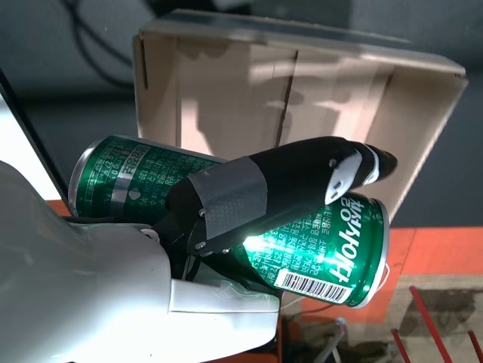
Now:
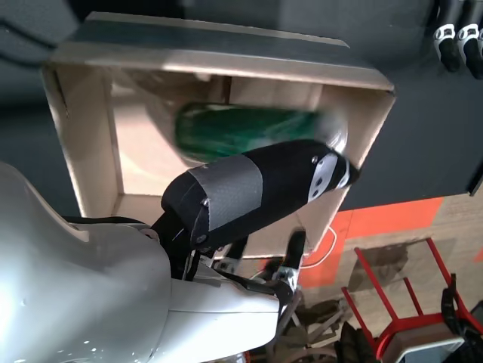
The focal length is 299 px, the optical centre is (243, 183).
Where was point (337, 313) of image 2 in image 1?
[384, 357]
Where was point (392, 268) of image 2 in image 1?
[455, 317]
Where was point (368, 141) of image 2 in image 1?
[434, 140]
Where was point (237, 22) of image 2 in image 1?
[306, 22]
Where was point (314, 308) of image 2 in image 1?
[358, 347]
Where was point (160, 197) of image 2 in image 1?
hidden
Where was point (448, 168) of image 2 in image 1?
out of view
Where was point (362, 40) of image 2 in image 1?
[434, 43]
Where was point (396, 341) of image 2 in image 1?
out of view
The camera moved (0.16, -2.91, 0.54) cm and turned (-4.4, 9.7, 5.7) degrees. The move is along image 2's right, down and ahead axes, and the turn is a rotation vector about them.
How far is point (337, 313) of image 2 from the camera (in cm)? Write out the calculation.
In image 1: (384, 357)
Lens distortion: small
Without the rotation = (384, 357) rotated by (4.4, -9.7, -5.7) degrees = (336, 307)
Parallax in y = 307 - 313 = -6 px, too small to triangulate
Depth by eye ≈ 201.2 cm
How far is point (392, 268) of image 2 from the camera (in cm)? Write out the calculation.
In image 1: (455, 317)
Lens distortion: small
Without the rotation = (455, 317) rotated by (4.4, -9.7, -5.7) degrees = (392, 262)
Parallax in y = 262 - 268 = -6 px, too small to triangulate
Depth by eye ≈ 184.8 cm
